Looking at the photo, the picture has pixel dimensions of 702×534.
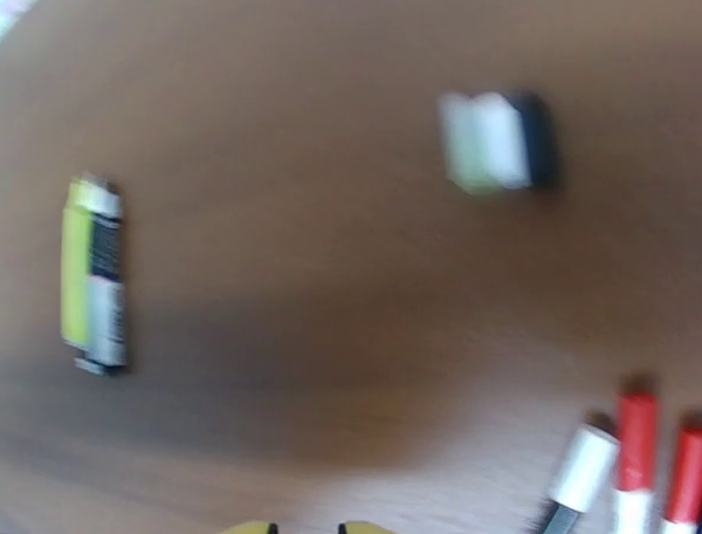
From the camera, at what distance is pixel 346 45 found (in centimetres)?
24.3

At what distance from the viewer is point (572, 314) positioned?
187mm

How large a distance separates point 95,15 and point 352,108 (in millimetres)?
316

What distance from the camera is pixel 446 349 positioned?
210 mm

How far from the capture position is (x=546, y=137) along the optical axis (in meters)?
0.184

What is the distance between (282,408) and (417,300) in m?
0.089

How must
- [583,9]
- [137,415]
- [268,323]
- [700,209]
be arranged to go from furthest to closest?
[137,415], [268,323], [583,9], [700,209]

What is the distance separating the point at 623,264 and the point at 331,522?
0.184m

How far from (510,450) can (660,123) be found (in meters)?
0.156

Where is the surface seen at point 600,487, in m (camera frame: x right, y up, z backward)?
(0.108, -0.092, -0.172)

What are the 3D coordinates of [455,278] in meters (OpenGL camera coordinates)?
(0.045, -0.005, -0.211)

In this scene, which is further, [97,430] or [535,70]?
[97,430]

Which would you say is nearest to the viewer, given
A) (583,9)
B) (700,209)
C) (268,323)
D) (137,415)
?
(700,209)

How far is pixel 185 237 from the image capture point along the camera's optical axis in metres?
0.283

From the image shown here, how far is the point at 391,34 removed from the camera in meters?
0.232

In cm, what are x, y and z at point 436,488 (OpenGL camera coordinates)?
(4.0, -10.0, -20.5)

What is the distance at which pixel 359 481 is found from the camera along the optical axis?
0.222 metres

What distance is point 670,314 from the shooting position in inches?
6.60

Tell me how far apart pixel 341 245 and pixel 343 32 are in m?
0.117

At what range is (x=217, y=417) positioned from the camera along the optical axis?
26.3 centimetres

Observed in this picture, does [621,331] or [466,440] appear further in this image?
[466,440]

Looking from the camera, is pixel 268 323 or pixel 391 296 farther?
pixel 268 323

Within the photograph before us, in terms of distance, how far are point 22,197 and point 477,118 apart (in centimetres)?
42.0
